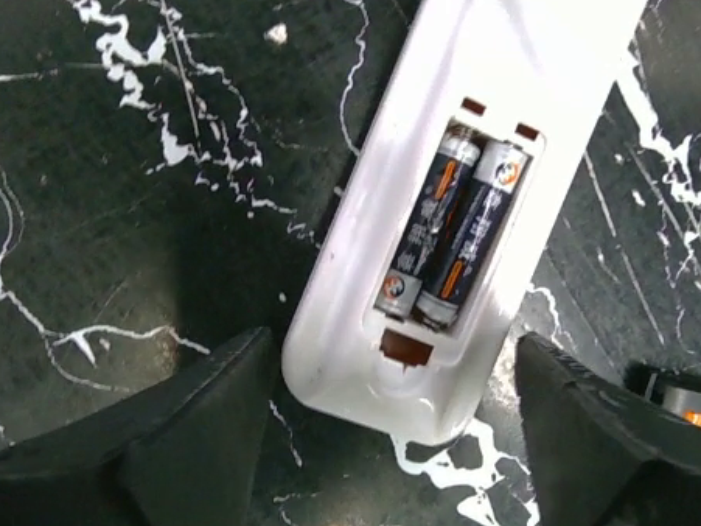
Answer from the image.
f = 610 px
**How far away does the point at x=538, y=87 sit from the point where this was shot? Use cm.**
13.2 centimeters

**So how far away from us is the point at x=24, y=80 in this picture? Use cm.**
14.3 centimeters

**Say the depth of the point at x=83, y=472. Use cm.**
6.4 centimeters

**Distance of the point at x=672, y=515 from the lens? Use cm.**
6.5 centimeters

